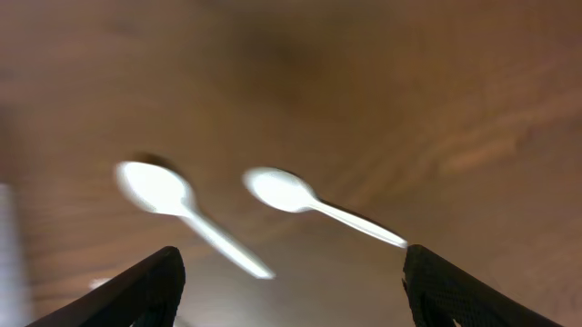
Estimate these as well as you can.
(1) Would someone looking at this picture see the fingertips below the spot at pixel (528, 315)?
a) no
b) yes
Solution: a)
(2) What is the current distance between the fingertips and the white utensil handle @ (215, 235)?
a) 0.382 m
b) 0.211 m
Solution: b)
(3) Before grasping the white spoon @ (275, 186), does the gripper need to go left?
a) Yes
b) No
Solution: a)
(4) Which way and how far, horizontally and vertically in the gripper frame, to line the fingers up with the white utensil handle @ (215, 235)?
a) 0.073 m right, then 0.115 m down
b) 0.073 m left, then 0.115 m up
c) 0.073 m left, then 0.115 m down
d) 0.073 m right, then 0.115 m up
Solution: c)
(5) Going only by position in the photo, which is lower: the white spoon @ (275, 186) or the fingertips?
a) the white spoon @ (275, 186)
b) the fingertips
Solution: b)
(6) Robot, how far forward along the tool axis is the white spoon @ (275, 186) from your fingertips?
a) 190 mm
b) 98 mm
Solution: a)
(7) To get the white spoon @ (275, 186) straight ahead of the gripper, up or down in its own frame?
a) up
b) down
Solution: b)
